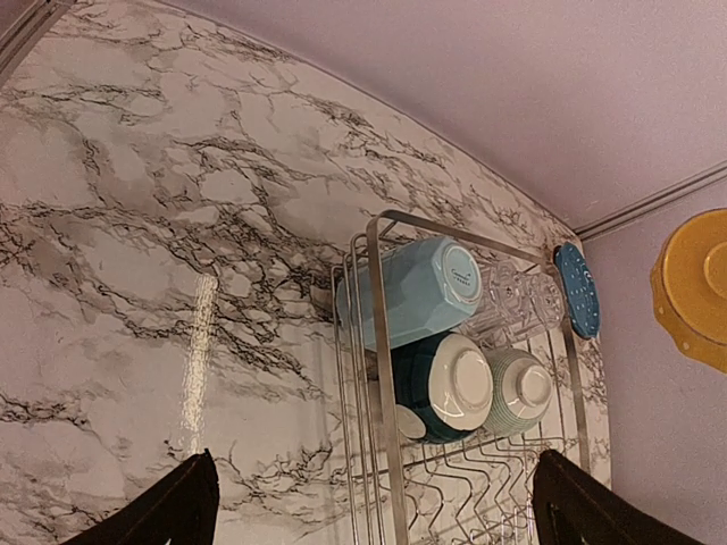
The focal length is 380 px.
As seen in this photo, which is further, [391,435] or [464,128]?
[464,128]

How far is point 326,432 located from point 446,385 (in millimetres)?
115

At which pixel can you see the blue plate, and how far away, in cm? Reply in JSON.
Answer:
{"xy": [577, 290], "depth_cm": 66.9}

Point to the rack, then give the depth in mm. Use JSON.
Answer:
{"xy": [384, 341], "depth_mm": 269}

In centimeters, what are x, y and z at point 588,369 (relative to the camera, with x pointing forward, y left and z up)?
(70.8, -46.2, -19.0)

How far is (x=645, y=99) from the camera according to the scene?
1.643 feet

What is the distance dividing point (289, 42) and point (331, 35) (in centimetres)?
5.9

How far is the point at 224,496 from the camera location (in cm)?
25.2

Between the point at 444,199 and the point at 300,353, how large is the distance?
332 millimetres

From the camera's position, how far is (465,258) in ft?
0.967

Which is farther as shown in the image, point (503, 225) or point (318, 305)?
point (503, 225)

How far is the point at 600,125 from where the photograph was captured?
573 millimetres

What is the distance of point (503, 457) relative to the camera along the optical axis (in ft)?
1.494

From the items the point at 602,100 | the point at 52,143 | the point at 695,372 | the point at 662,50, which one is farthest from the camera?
the point at 695,372

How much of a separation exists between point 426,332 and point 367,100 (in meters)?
0.380

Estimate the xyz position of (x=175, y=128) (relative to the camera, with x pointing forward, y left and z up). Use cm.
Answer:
(32.3, 19.2, 14.8)

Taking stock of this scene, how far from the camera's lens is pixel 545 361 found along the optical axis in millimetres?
593

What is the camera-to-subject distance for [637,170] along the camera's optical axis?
67.5 centimetres

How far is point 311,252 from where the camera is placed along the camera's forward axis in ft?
1.242
